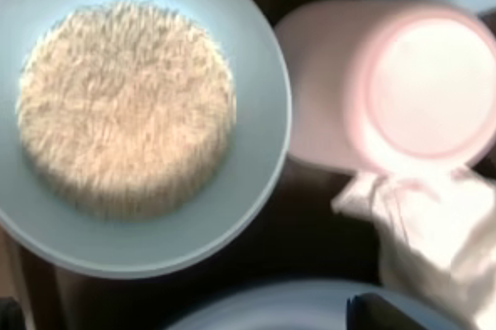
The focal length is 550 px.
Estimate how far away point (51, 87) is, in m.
0.229
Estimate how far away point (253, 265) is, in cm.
25.7
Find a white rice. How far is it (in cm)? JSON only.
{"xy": [124, 84], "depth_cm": 22.9}
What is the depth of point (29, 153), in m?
0.230
